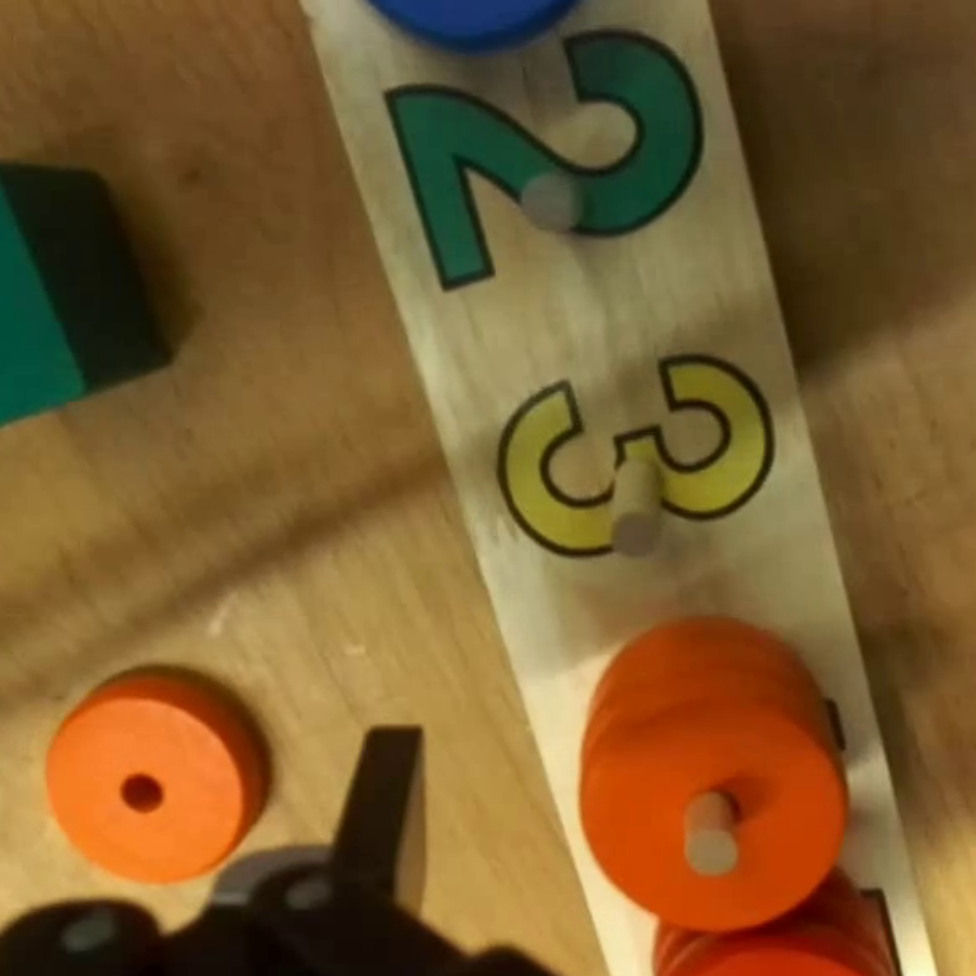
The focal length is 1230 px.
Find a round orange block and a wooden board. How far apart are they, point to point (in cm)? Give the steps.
Round orange block: at (154, 755), depth: about 20.8 cm
Wooden board: at (600, 349), depth: about 17.9 cm
Offset across the image: about 9.7 cm
Depth offset = 20.8 - 17.9 = 2.9 cm
Straight-line distance = sqrt(offset across the image^2 + depth offset^2) = sqrt(9.7^2 + 2.9^2) = 10.1 cm
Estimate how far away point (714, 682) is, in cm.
16.7
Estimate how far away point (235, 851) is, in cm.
21.4
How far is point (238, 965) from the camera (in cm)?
11.2
